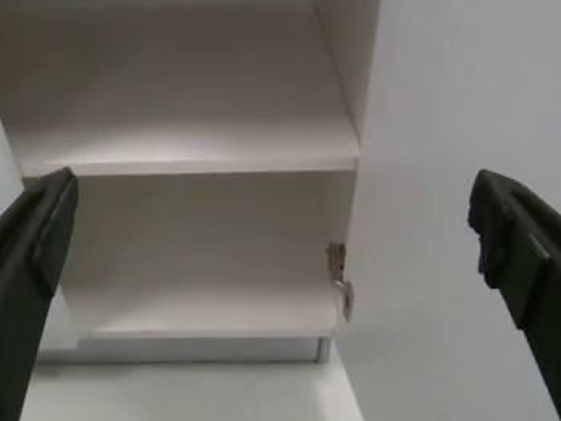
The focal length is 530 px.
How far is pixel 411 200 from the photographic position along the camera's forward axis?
17.46 inches

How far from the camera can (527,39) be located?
0.282 m

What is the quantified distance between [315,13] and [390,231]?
474 mm

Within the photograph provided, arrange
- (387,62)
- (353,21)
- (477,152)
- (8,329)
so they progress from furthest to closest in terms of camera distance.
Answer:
(353,21) > (387,62) > (477,152) > (8,329)

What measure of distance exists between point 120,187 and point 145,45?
247 millimetres

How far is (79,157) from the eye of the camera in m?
0.542

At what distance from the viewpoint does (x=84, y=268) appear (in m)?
0.770

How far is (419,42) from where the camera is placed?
39.4cm

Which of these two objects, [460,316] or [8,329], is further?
[460,316]

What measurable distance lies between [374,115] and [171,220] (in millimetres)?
439

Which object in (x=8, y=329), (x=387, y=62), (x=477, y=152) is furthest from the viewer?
(x=387, y=62)

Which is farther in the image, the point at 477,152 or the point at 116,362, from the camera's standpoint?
the point at 116,362

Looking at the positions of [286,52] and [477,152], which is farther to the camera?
[286,52]

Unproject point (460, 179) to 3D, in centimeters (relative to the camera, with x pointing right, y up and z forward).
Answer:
(11.9, 2.1, 36.2)

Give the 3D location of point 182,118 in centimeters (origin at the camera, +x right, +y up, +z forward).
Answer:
(-11.4, 10.7, 60.4)

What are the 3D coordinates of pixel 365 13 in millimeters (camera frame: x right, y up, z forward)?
(80, 188, 507)

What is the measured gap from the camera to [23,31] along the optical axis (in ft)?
2.545

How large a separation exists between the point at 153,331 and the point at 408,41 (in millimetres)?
492

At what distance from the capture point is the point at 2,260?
0.303ft

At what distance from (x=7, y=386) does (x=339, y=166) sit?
491 mm

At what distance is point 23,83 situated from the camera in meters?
0.658

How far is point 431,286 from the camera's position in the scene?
1.389 feet

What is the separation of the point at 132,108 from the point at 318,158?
0.773ft
